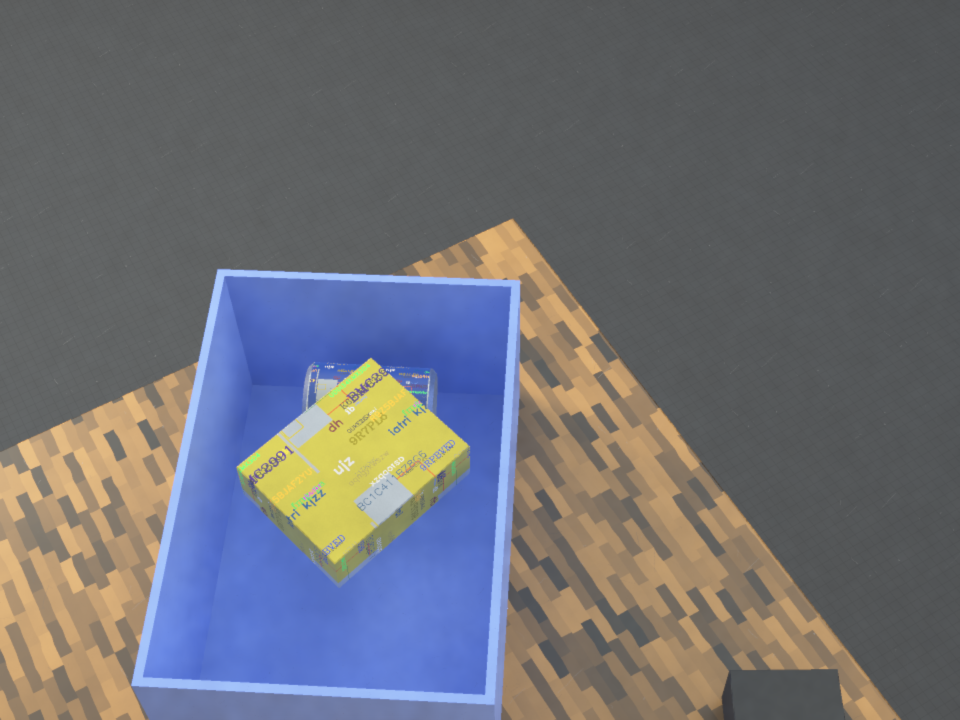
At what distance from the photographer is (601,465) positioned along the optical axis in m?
1.365

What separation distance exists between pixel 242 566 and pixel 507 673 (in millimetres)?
252

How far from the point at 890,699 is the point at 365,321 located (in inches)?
44.35

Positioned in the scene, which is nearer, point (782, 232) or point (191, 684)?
point (191, 684)

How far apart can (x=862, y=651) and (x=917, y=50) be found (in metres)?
1.239

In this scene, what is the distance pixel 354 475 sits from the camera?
1166 mm

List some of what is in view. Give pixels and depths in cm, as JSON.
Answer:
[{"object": "box", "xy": [354, 471], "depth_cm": 116.8}]

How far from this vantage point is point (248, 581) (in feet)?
4.270

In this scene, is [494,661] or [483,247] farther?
[483,247]

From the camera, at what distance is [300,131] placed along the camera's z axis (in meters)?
2.718

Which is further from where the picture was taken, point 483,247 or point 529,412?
point 483,247

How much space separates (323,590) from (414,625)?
3.40 inches

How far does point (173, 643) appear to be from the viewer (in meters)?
1.159

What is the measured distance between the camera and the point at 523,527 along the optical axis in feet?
4.363

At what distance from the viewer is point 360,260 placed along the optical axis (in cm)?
254.3

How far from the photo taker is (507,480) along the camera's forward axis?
1.161 metres

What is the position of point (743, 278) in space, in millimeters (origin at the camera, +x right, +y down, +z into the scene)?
(441, -136, 2504)

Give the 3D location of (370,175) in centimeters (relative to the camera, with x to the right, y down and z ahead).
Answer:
(-19.4, -32.7, 265.4)
